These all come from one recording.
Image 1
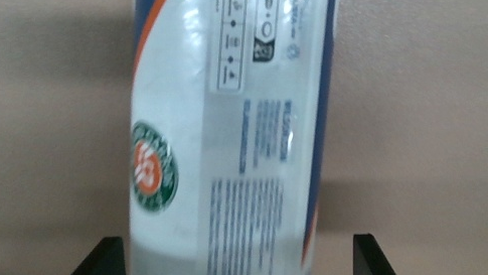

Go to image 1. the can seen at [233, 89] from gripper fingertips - 0.085 m
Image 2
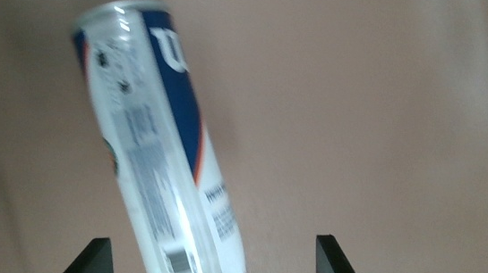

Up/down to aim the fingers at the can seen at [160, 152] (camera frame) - Up
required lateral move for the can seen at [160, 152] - Left
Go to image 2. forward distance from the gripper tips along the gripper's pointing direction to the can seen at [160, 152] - 0.046 m
